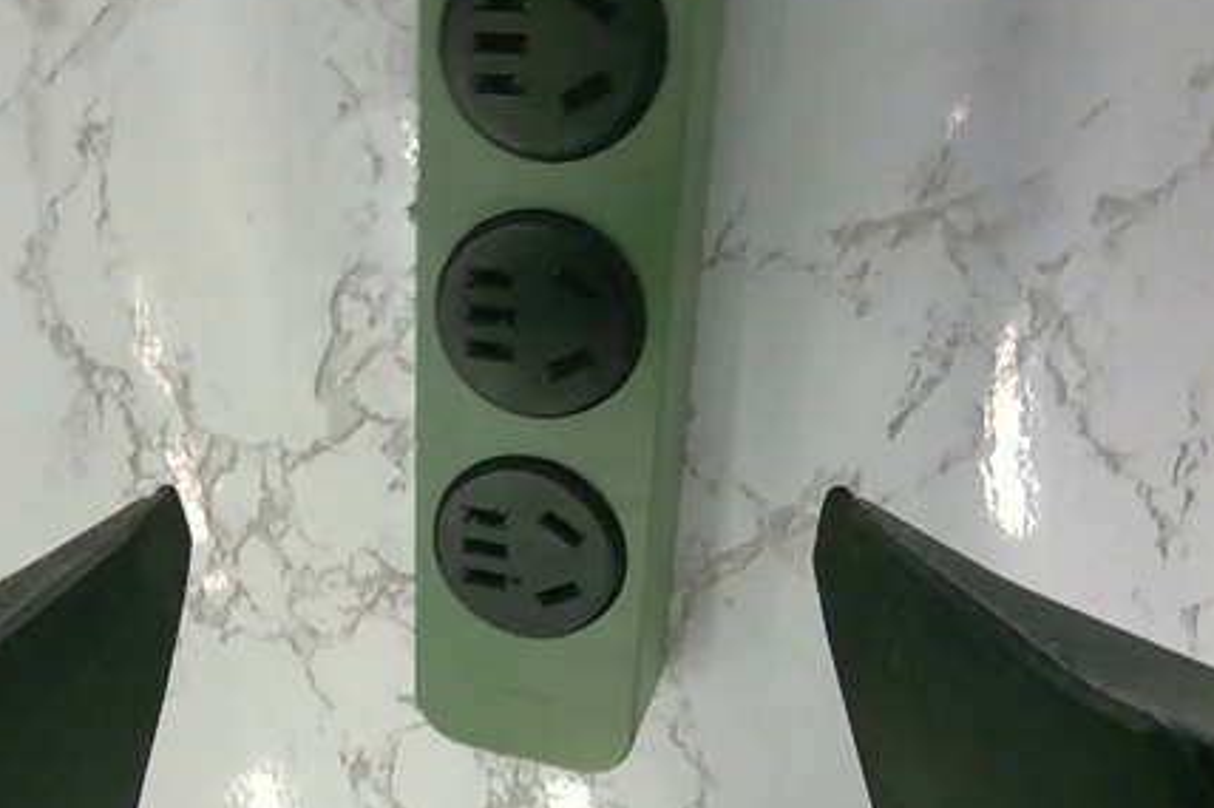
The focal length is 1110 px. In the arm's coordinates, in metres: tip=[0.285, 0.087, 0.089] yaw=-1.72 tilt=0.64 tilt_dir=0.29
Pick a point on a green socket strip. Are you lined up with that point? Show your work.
Green socket strip: at (563, 168)
Where the gripper would land, going straight down: (581, 416)
Error right in the picture ≈ -0.003 m
Error up in the picture ≈ 0.042 m
Picture right, in the arm's axes = (cos(yaw), sin(yaw)) = (cos(-1.72), sin(-1.72)) = (-0.149, -0.989)
Picture up, in the arm's axes = (-sin(yaw), cos(yaw)) = (0.989, -0.149)
Move = error right × picture right + error up × picture up = -0.003 × (-0.149, -0.989) + 0.042 × (0.989, -0.149) = (0.042, -0.003) m
New position = tip + move = (0.285, 0.087) + (0.042, -0.003) = (0.327, 0.084) m
Length of the move = √(0.042² + (-0.003)²) = 0.042 m
Lined up (within 0.02 m)? 0.042 ≥ 0.02, so no
